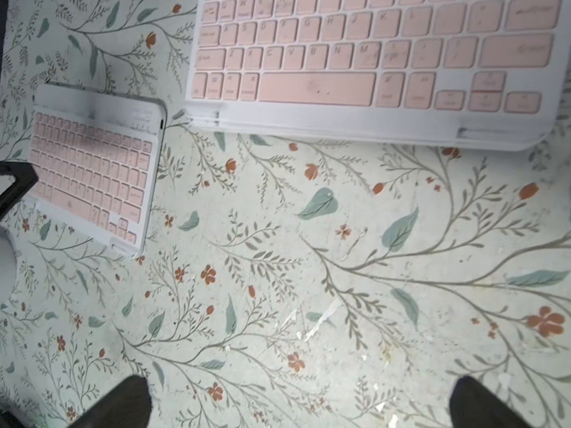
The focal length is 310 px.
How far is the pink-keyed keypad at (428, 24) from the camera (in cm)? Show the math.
True span ≈ 23.4 cm
Edge pixels: (200, 15), (553, 30)
Apparent span = √((553 − 200)² + (30 − 15)²) = 353 px
Distance from the camera = focal length × true span ÷ apparent span = 310 × 23.4 ÷ 353 = 20.5 cm
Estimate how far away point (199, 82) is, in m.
0.25
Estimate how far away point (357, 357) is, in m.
0.22
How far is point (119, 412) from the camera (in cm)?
8.1
